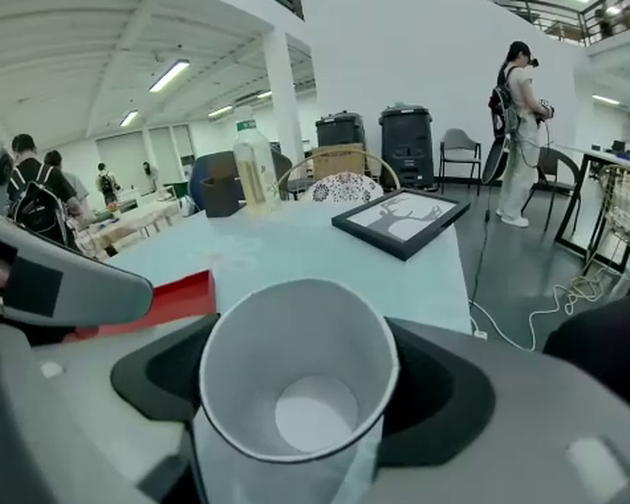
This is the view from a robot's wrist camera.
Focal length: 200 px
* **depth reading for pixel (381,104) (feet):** 7
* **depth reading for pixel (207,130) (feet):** 14
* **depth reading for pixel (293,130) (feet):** 7
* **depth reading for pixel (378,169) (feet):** 8
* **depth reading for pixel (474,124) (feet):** 6
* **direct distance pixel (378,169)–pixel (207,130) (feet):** 15
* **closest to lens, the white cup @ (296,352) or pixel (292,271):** white cup @ (296,352)
